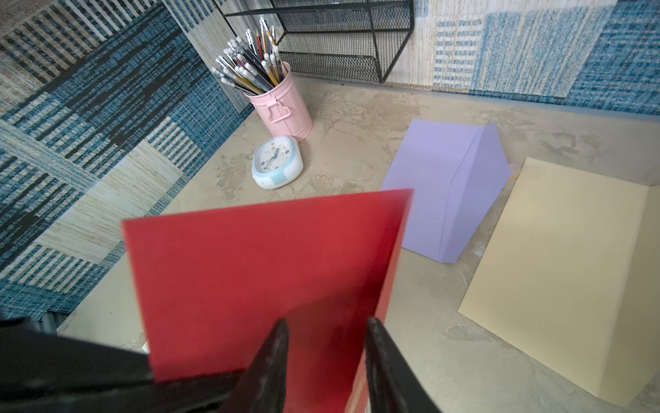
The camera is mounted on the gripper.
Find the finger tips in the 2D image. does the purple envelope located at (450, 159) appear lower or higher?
higher
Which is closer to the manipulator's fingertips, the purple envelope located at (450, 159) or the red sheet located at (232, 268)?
red sheet
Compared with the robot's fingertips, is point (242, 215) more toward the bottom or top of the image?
top
